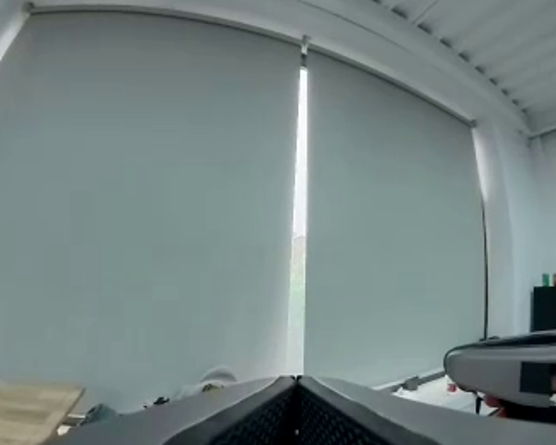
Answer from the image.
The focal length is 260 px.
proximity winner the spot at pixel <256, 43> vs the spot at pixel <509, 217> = spot at pixel <256, 43>
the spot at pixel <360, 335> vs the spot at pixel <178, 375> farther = spot at pixel <360, 335>
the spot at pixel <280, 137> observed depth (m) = 1.32
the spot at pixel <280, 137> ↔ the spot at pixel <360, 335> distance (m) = 1.11
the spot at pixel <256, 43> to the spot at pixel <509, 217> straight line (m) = 2.20
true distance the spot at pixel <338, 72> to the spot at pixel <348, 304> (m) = 1.41
